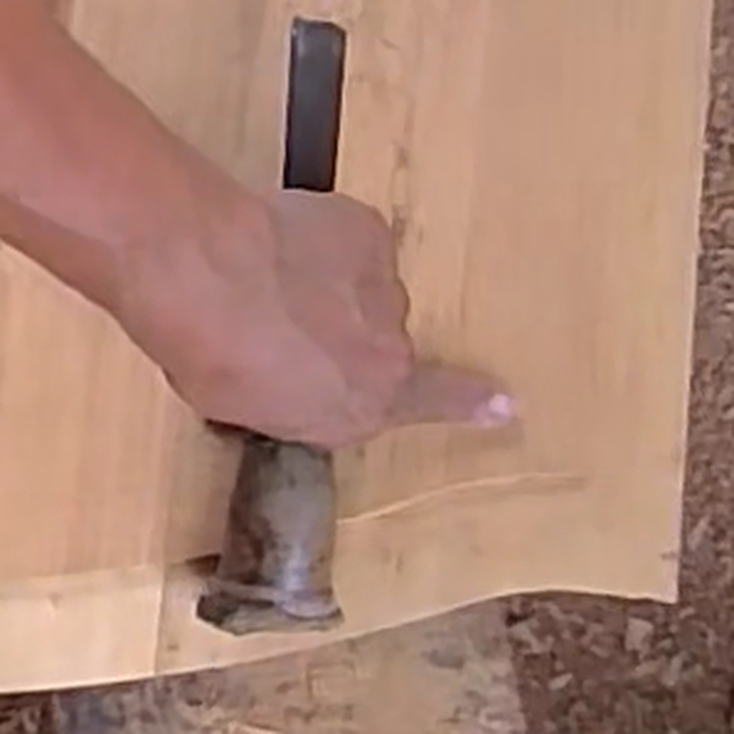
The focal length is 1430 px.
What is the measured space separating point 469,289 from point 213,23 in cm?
16.4

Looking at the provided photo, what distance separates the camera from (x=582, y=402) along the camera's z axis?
58.1 centimetres

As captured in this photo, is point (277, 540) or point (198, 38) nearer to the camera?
point (277, 540)

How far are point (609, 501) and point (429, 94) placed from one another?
187 millimetres

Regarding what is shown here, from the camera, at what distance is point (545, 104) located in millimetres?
602

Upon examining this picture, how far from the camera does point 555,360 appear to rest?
0.583 meters

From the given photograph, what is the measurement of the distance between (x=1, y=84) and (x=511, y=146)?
0.926ft

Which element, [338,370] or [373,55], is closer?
[338,370]

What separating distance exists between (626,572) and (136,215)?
0.858 ft

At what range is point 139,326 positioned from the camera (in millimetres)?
436

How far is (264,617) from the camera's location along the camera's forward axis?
20.65 inches

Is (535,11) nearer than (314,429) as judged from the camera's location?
No

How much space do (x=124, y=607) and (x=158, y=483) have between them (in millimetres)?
50

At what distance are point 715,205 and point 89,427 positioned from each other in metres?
0.380

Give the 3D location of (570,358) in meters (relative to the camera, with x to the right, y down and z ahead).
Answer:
(0.084, -0.004, 0.584)

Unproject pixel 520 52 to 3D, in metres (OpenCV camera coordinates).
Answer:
(0.066, -0.134, 0.607)

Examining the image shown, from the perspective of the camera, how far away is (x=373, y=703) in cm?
57.7

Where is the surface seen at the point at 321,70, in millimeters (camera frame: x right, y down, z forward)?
(-17, -114, 551)

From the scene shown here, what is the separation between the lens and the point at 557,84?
1.982 ft

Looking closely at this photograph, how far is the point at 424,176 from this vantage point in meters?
0.599

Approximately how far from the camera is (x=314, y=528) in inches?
21.01
